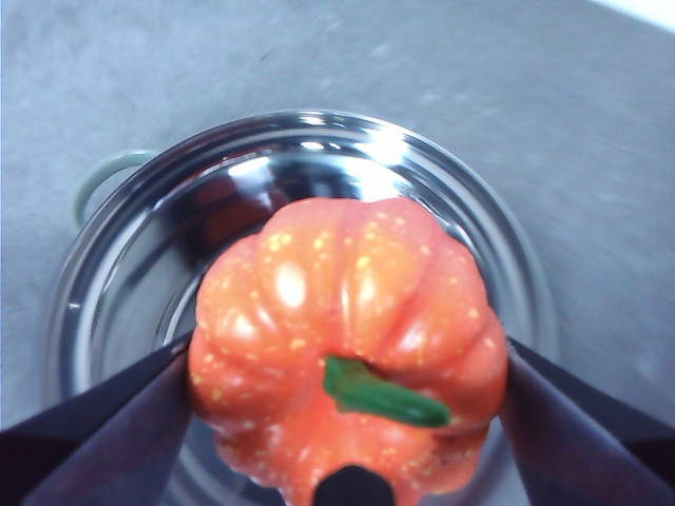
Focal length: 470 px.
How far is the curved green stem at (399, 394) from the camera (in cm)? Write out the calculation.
Actual size ≈ 2.4 cm
Edges: (324, 379), (443, 404)
Size in the image = √((443 − 324)² + (404 − 379)²) = 122 px
Distance = focal length × actual size ÷ size in the image = 470 × 2.4 ÷ 122 = 9.2 cm
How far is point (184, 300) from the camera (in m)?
0.315
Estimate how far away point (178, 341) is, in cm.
12.1
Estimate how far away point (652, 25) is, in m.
0.498
